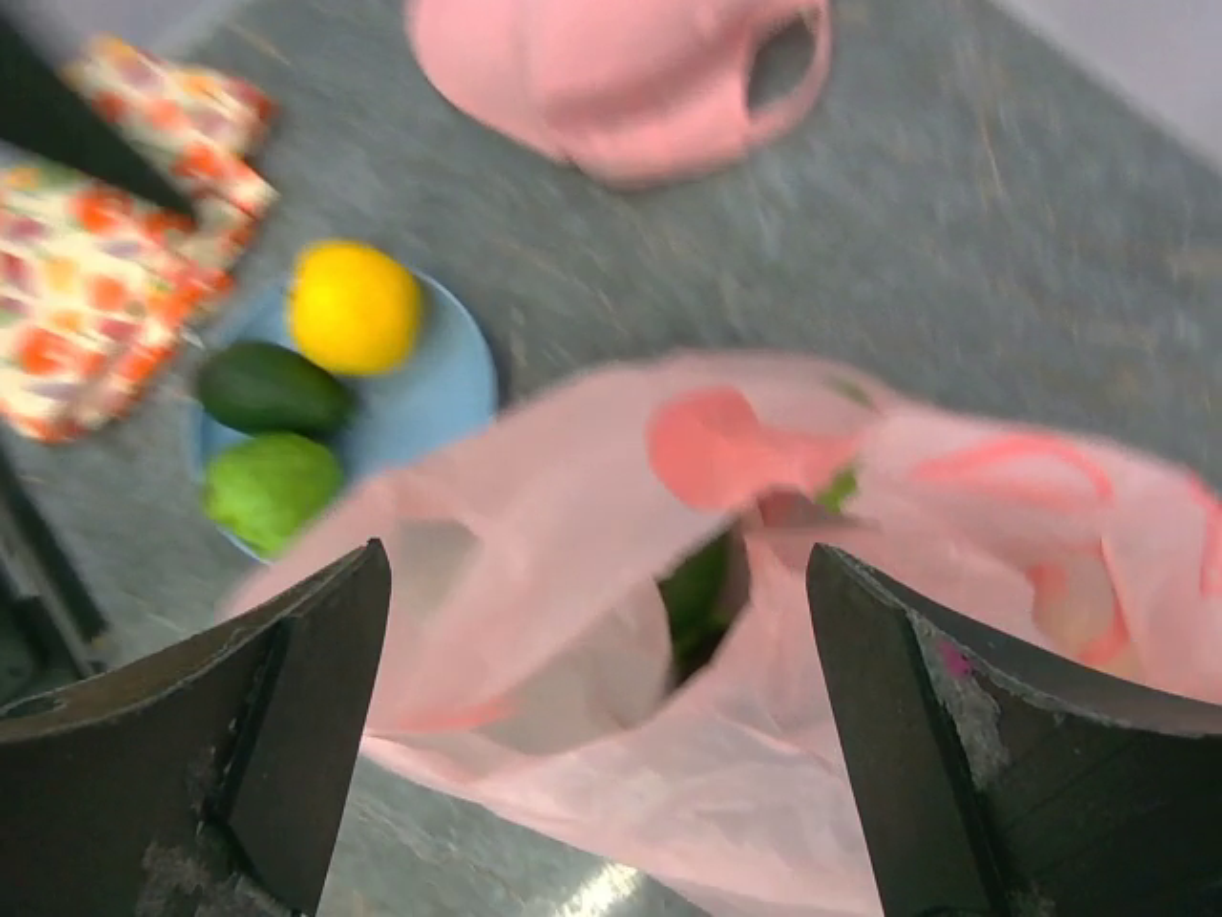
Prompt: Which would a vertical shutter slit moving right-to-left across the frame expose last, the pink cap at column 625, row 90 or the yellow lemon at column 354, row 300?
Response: The yellow lemon.

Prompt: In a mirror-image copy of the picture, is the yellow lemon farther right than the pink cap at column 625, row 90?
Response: Yes.

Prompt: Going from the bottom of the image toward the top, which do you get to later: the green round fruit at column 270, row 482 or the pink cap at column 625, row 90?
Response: The pink cap.

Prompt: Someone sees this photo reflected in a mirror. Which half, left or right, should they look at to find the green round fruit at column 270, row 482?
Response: Right.

